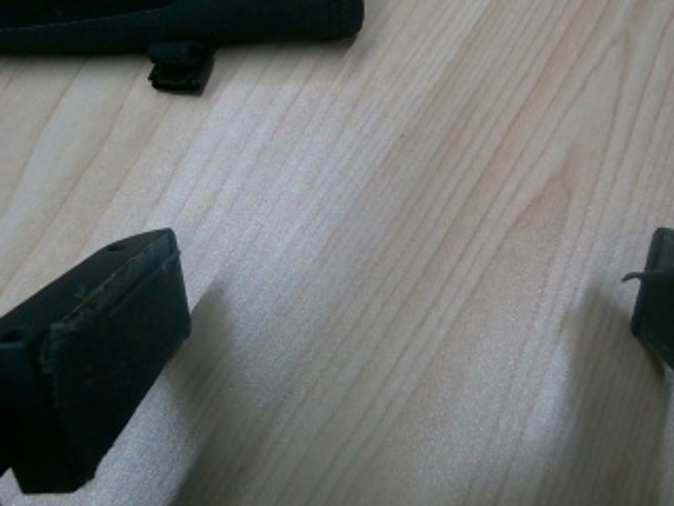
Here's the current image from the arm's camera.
What's the depth to the spot at pixel <314, 140>?
[a] 43 cm
[b] 11 cm
[c] 6 cm
[d] 22 cm
-> [b]
From the camera, how far is the spot at pixel <144, 197>?
[a] 1 cm
[b] 5 cm
[c] 3 cm
[d] 11 cm
-> [d]
Tell me the distance from the viewpoint to the spot at pixel <531, 273>.
[a] 44 cm
[b] 21 cm
[c] 10 cm
-> [c]
Please compute the straight-line distance between the spot at pixel <325, 138> and the spot at pixel <239, 176>.
[a] 4 cm
[b] 2 cm
-> [b]
Camera-to-spot at pixel <342, 443> range?
[a] 18 cm
[b] 9 cm
[c] 37 cm
-> [b]
Can you tell how far the spot at pixel <325, 138> is from the camera?
[a] 11 cm
[b] 18 cm
-> [a]
